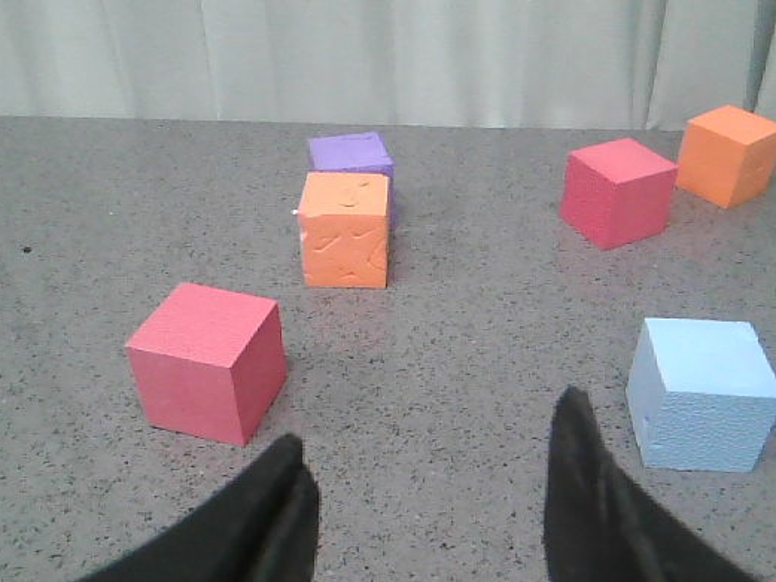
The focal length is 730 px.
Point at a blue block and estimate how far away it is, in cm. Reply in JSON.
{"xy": [703, 393], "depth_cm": 37.1}
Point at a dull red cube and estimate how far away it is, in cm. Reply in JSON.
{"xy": [207, 356], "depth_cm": 38.0}
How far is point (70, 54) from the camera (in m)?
0.719
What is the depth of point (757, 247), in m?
0.589
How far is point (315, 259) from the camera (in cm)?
51.8
